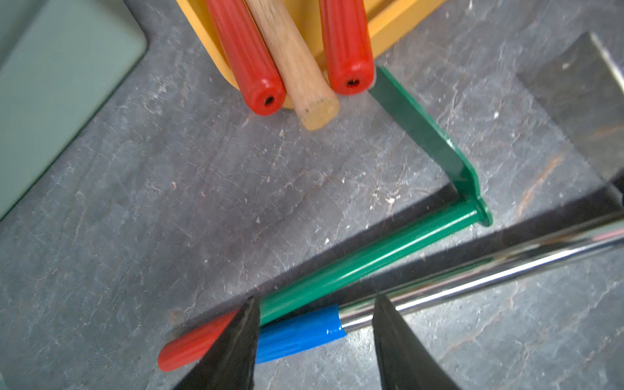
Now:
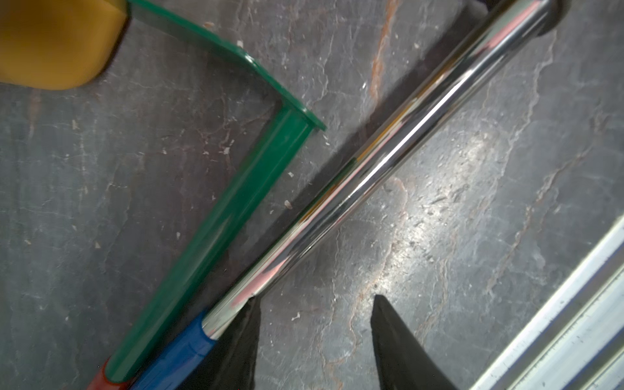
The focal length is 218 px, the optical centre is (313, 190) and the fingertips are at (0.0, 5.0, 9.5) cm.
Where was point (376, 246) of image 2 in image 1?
[480, 315]
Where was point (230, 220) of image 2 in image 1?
[390, 254]
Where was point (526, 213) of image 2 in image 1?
[603, 341]
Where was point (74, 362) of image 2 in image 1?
[195, 296]
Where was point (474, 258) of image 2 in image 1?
[553, 355]
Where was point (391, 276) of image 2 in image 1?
[483, 340]
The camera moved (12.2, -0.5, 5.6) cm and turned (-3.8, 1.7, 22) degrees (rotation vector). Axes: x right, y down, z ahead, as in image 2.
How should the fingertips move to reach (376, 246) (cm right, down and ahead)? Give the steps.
Same point in image 1: (480, 315)
Lens distortion: small
Without the rotation = (480, 315) rotated by (3.8, -1.7, -22) degrees = (496, 228)
Shift in x = 496 - 376 = 120 px
Pixels from centre = 496 - 313 = 183 px
Depth = (focal length * move right - pixels from centre * move ahead) / shift = (218 * 12.2 - 183 * 5.6) / 120 = (2659.6 - 1024.8) / 120 = 1634.8 / 120 = 13.6 cm
Right of the camera ~ 4.0 cm
Down from the camera ~ 3.3 cm
From the fingertips = (right, down, depth) - fingertips = (4.0, 3.3, 13.6) - (0.0, 5.0, 9.5) = (4.0, -1.7, 4.1) cm
Would the fingertips close on that exact spot? no
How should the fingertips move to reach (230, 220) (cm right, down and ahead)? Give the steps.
Same point in image 1: (390, 254)
Lens distortion: small
Without the rotation = (390, 254) rotated by (3.8, -1.7, -22) degrees = (397, 207)
Shift in x = 397 - 230 = 167 px
Pixels from centre = 397 - 313 = 84 px
Depth = (focal length * move right - pixels from centre * move ahead) / shift = (218 * 12.2 - 84 * 5.6) / 167 = (2659.6 - 470.4) / 167 = 2189.2 / 167 = 13.1 cm
Right of the camera = (x - centre x) * depth / focal length = (230 - 313) * 13.1 / 218 = -5.0 cm
Down from the camera = (y - centre y) * depth / focal length = (220 - 190) * 13.1 / 218 = 1.8 cm
From the fingertips = (right, down, depth) - fingertips = (-5.0, 1.8, 13.1) - (0.0, 5.0, 9.5) = (-5.0, -3.2, 3.6) cm
Would the fingertips close on that exact spot? no
